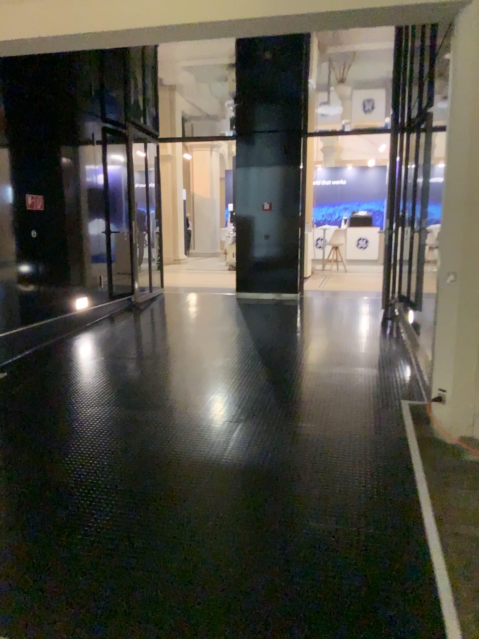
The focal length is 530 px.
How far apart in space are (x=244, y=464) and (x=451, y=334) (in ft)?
5.87

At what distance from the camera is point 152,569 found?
2336mm

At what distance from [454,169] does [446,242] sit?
0.51 meters

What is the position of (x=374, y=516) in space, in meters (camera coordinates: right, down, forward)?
(0.69, 1.04, 2.69)

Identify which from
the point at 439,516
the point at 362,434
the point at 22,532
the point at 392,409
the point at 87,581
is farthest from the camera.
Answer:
the point at 392,409

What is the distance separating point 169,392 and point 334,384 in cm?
143

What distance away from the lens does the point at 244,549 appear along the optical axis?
8.01 feet

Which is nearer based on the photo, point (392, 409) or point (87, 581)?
point (87, 581)

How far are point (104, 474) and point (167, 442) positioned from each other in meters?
0.56

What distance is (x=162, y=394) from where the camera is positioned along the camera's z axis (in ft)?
14.4

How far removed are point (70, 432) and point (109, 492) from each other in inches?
35.6

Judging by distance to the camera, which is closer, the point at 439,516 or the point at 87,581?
the point at 87,581

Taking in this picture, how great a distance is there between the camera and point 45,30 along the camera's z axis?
4.09 m

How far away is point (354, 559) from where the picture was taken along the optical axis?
2.37m

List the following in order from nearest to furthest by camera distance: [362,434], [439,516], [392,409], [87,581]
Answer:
[87,581]
[439,516]
[362,434]
[392,409]

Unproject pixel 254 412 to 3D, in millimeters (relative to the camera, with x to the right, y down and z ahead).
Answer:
(122, 761, 4023)

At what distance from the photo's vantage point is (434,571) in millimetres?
2305

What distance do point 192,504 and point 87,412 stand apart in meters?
1.56

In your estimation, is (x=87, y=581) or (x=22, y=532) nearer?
(x=87, y=581)

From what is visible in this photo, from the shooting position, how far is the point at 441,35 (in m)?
3.69

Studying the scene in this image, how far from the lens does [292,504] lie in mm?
2785

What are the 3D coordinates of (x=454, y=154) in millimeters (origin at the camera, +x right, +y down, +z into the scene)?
(1513, -1107, 3688)

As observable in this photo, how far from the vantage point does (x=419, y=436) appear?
3.84 metres
